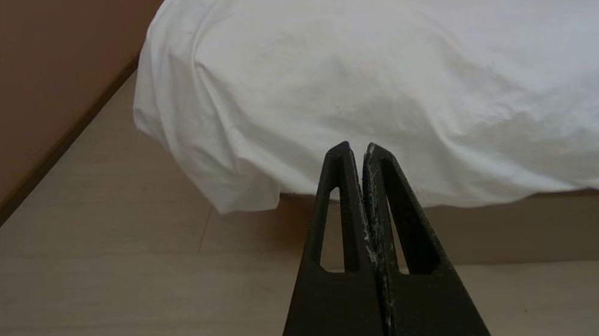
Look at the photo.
Operator: depth from camera for the surface at x=323, y=52
I need it in cm. A rough figure will do.
Robot: That's 52 centimetres.
Operator: What's the distance to the surface at x=101, y=282 from the camera position, in cm? A rough figure will do.
Robot: Roughly 97 centimetres.
Operator: What's the distance from my viewpoint to the surface at x=255, y=12, in cm? A rough figure will do.
Robot: Roughly 55 centimetres.
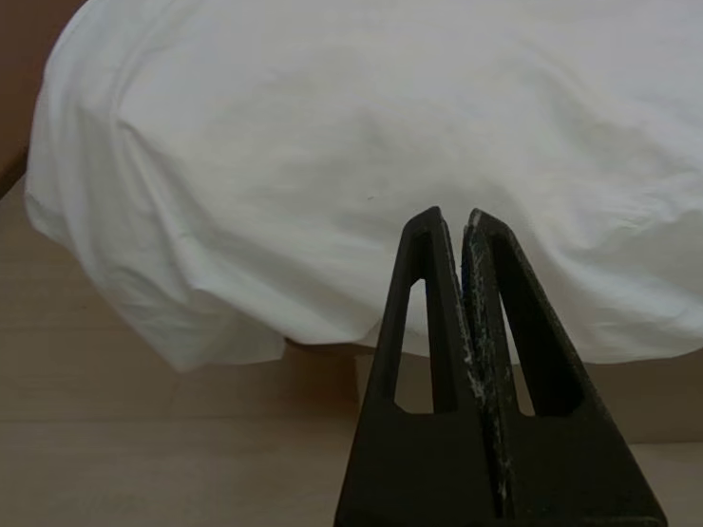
Operator: depth from camera for the surface at x=348, y=372
I need it in cm. A rough figure will do.
Robot: That's 102 centimetres.
Operator: What's the distance to the surface at x=27, y=5 from the camera position, in cm? A rough figure will do.
Robot: Roughly 164 centimetres.
Operator: What's the distance from my viewpoint to the surface at x=301, y=326, in cm? A rough figure will do.
Robot: Roughly 53 centimetres.
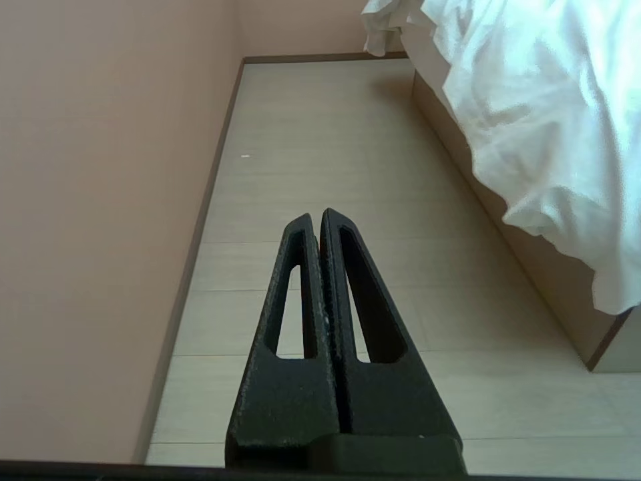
Operator: depth from camera for the surface at x=561, y=170
I need it in cm. A rough figure will do.
Robot: That's 57 centimetres.
Operator: What's the distance to the surface at x=466, y=257 from the camera position, in cm? A rough figure will do.
Robot: Roughly 123 centimetres.
Operator: What's the distance from my viewpoint to the surface at x=547, y=272, in cm? A rough figure will do.
Robot: Roughly 107 centimetres.
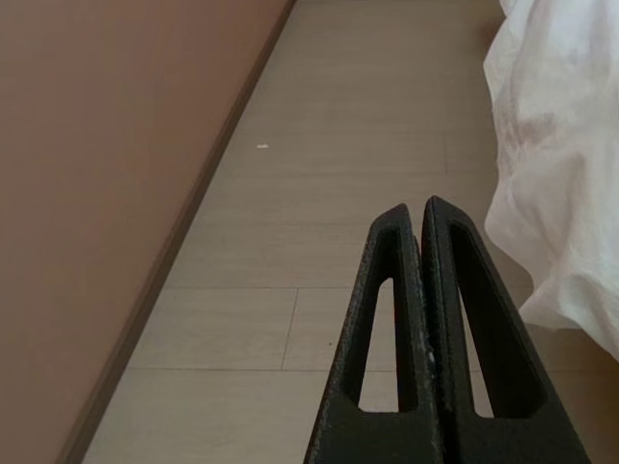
Operator: depth from camera for the surface at x=254, y=178
I need it in cm. A rough figure will do.
Robot: That's 153 centimetres.
Operator: What's the distance to the surface at x=179, y=96 from the camera position, in cm? A rough figure will do.
Robot: Roughly 138 centimetres.
Operator: What's the distance from my viewpoint to the surface at x=461, y=134, in cm? A rough figure will do.
Robot: Roughly 160 centimetres.
